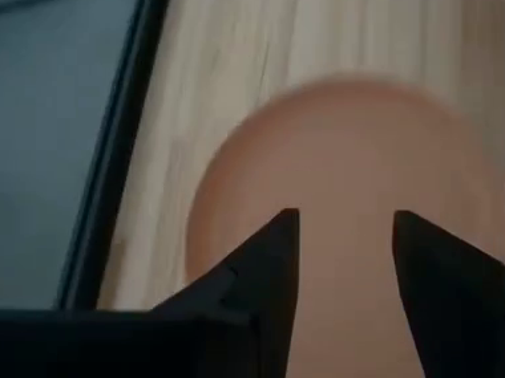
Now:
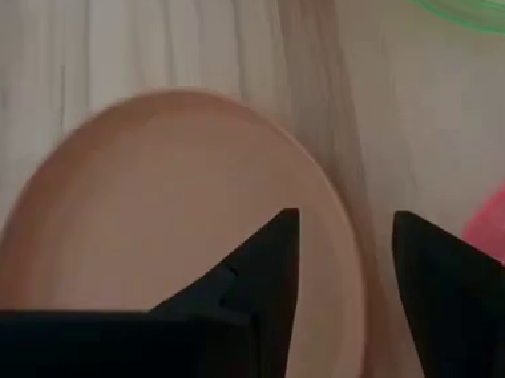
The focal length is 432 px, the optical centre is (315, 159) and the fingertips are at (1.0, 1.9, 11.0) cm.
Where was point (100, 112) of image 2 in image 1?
[294, 88]
